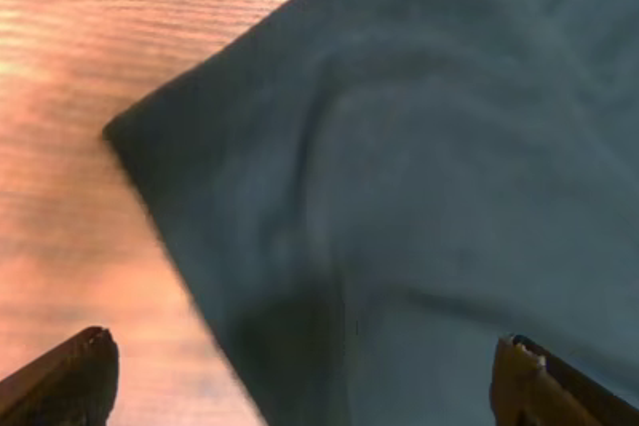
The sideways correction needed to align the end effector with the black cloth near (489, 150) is 61 millimeters right.
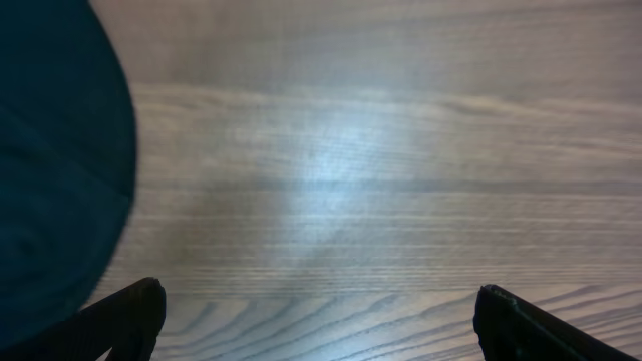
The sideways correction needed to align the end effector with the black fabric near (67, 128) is 180 millimeters left.
